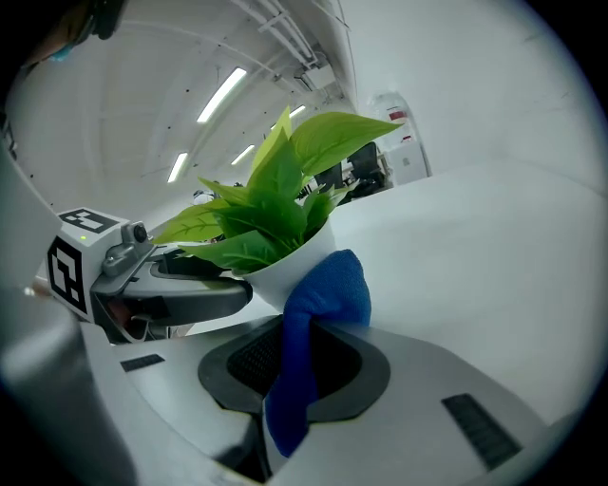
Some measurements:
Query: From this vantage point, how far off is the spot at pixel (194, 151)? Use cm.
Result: 315.6 cm
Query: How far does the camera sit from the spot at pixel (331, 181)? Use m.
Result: 1.857 m
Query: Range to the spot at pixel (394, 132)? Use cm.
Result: 89.5 cm
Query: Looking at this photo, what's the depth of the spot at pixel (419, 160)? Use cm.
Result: 88.1 cm
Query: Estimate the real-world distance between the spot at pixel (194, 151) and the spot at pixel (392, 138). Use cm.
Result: 481.6 cm
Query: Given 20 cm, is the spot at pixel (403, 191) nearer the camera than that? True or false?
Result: False
